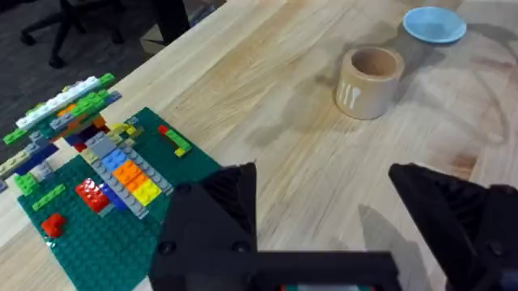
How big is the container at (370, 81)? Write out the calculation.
Actual size ≈ 7.7 cm
Edge pixels: (355, 118), (378, 47)
Size in pixels = √((378 - 355)² + (118 - 47)²) = 75 px
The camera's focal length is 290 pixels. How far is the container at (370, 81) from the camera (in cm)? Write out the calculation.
Depth = focal length · actual size / size in pixels = 290 · 7.7 / 75 = 29.8 cm
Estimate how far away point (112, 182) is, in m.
0.221
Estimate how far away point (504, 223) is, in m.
0.132
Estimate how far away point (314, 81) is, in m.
0.368
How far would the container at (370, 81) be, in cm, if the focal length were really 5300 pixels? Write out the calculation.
Depth = focal length · actual size / size in pixels = 5300 · 7.7 / 75 = 544.1 cm
